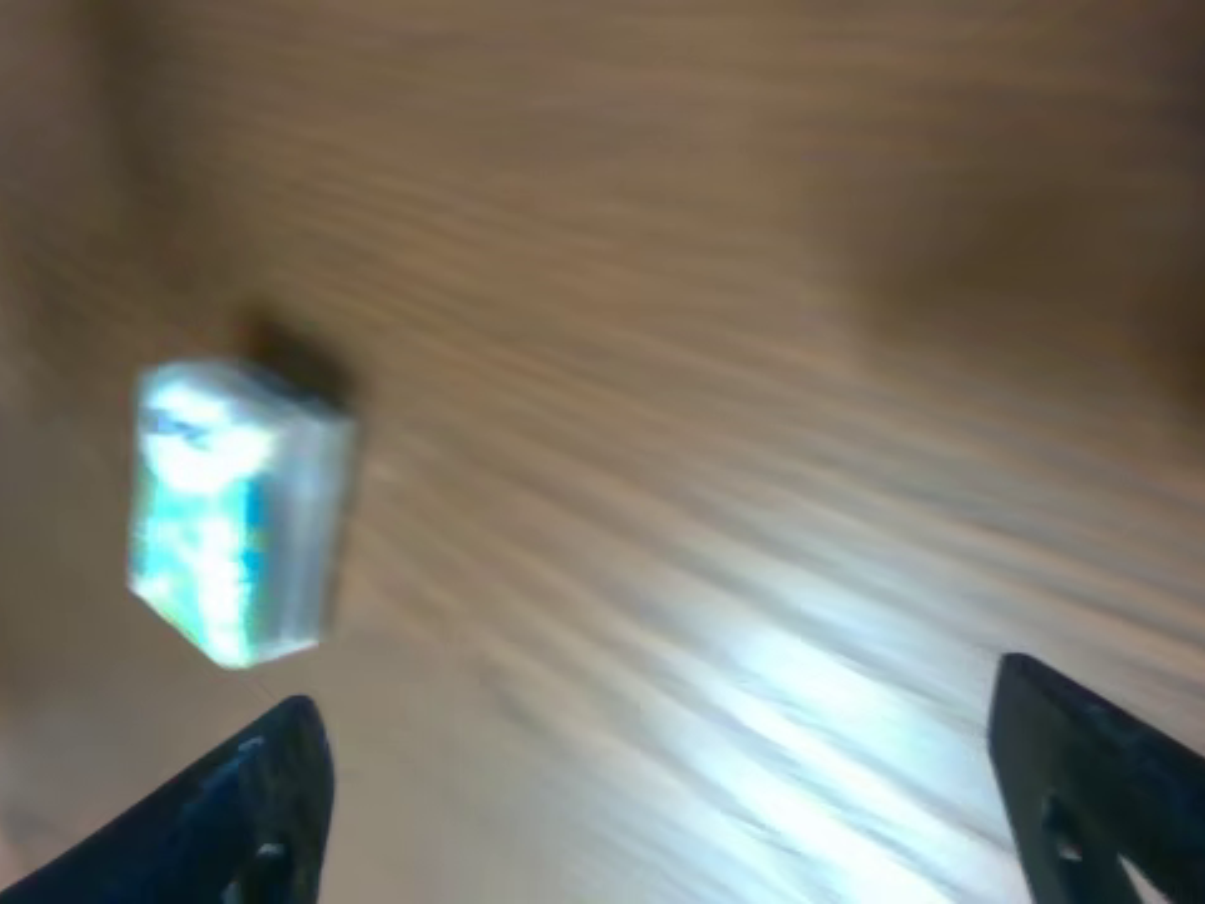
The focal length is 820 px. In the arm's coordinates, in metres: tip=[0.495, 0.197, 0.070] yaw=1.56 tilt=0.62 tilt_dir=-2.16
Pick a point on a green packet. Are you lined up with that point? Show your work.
Green packet: at (242, 440)
Spot straight below the gripper: (835, 590)
Gap right in the image ≈ -0.150 m
Gap up in the image ≈ 0.023 m
Image right, in the arm's axes = (cos(yaw), sin(yaw)) = (cos(1.56), sin(1.56)) = (0.011, 1.000)
Image up, in the arm's axes = (-sin(yaw), cos(yaw)) = (-1.000, 0.011)
Move = gap right · image right + gap up · image up = -0.150 · (0.011, 1.000) + 0.023 · (-1.000, 0.011) = (-0.025, -0.150) m
Goal = tip + move = (0.495, 0.197) + (-0.025, -0.150) = (0.470, 0.047) m
Distance to move = √((-0.025)² + (-0.150)²) = 0.152 m
Lined up (within 0.02 m)? 0.152 ≥ 0.02, so no
